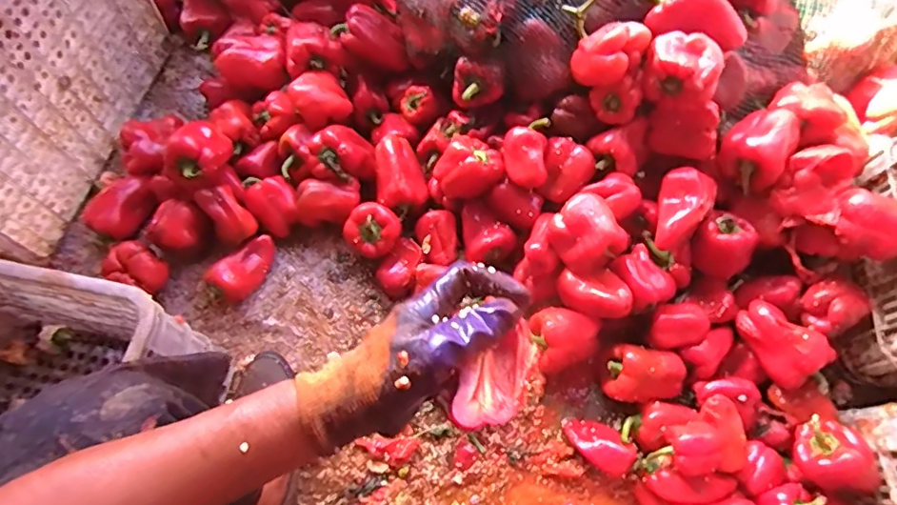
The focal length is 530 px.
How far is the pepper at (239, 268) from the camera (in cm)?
86.0
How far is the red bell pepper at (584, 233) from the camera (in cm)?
79.4
